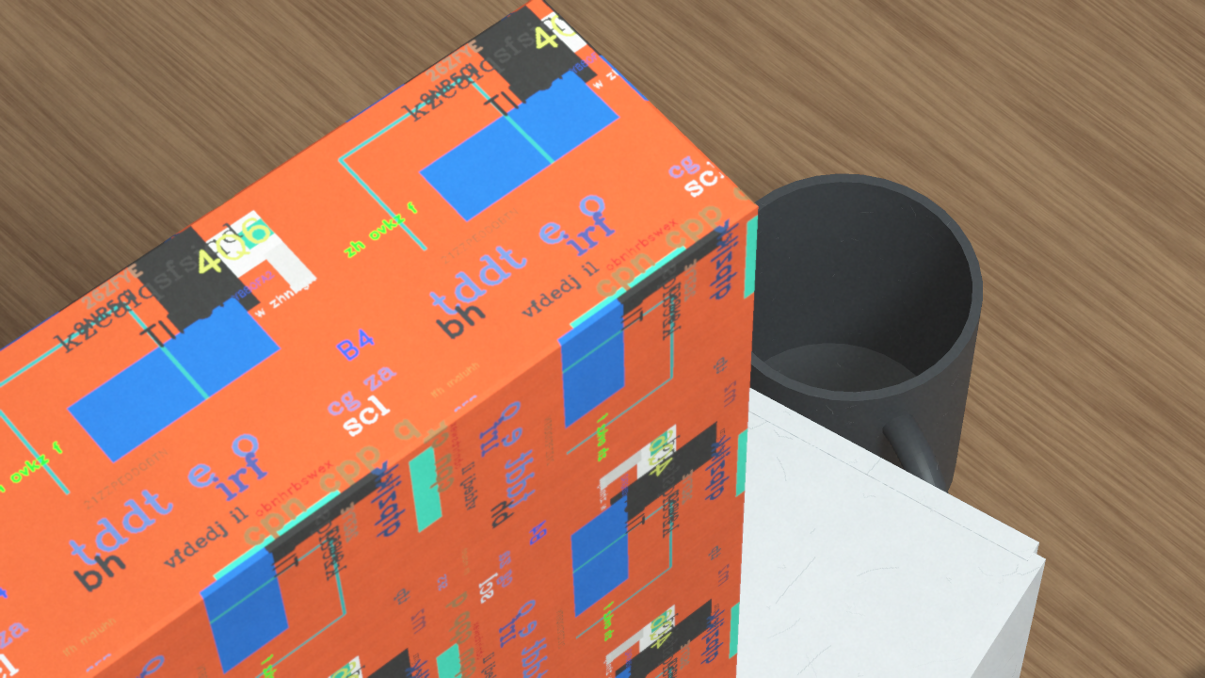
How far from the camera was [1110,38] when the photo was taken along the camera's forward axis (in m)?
1.067

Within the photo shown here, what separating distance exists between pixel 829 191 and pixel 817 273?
0.146 ft

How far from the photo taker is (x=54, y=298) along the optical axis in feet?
3.343

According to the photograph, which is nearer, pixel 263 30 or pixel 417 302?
pixel 417 302

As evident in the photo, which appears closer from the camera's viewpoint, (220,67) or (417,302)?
(417,302)

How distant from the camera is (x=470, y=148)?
483 mm

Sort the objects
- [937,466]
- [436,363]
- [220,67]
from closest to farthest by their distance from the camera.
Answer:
1. [436,363]
2. [937,466]
3. [220,67]

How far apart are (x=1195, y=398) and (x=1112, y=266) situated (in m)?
0.055

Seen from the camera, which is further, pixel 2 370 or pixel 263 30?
pixel 263 30

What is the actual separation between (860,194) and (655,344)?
1.472 ft

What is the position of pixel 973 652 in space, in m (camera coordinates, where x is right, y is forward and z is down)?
(0.090, 0.756, 0.075)

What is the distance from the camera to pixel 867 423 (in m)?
0.895

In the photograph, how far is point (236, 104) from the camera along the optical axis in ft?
3.473

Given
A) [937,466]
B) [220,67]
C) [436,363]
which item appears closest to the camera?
[436,363]

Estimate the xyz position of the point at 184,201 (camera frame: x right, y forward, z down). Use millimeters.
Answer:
(-139, 1038, -45)

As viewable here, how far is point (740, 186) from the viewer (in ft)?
3.404

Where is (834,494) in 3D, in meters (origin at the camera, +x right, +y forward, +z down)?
(0.058, 0.779, 0.039)

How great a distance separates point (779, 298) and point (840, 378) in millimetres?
40

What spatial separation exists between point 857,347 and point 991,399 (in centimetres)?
4.6

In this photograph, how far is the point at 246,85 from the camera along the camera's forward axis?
106.3cm

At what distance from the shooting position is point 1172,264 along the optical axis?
3.343 feet

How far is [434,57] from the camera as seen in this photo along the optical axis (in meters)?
1.068

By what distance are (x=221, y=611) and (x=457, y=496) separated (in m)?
0.045
